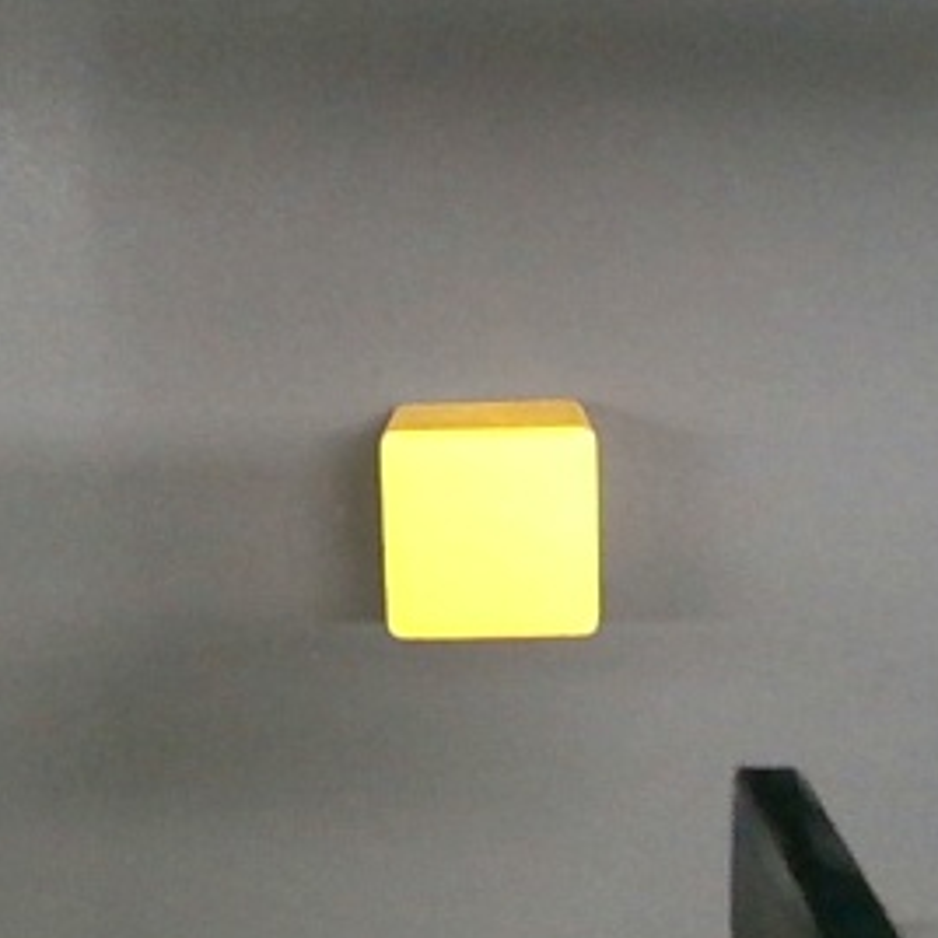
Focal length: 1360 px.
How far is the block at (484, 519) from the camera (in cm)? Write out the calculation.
Real span ≈ 4.9 cm
Opposite edges: (383, 519), (596, 519)
Span in pixels = 596 - 383 = 213 px
Distance = focal length · real span / span in pixels = 1360 · 4.9 / 213 = 31.3 cm
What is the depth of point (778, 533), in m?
0.362
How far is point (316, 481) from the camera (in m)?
0.367
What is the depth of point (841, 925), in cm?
11.6
